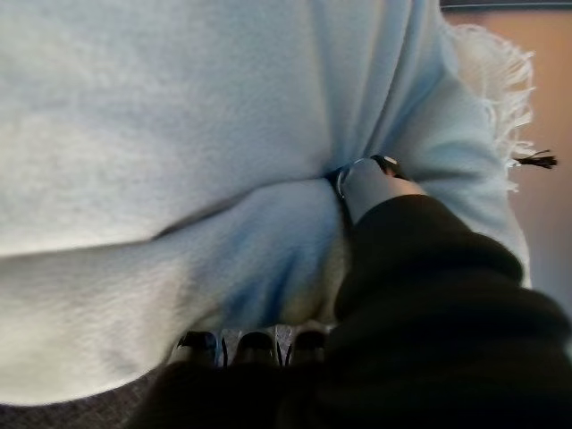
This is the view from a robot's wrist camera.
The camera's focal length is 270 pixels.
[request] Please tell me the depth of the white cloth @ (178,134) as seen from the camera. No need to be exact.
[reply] 0.07m
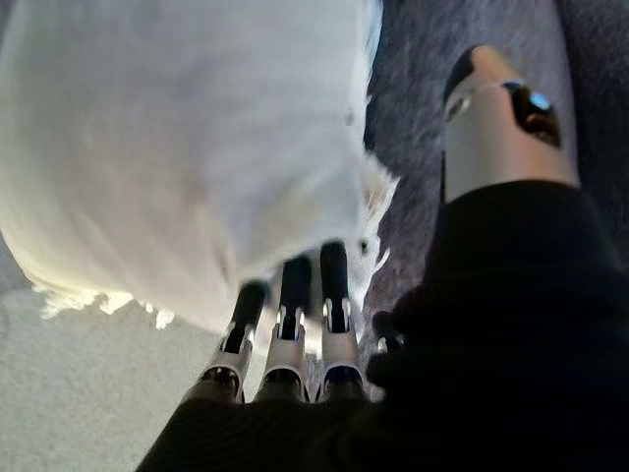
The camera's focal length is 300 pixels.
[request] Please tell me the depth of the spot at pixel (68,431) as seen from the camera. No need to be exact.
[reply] 0.36m
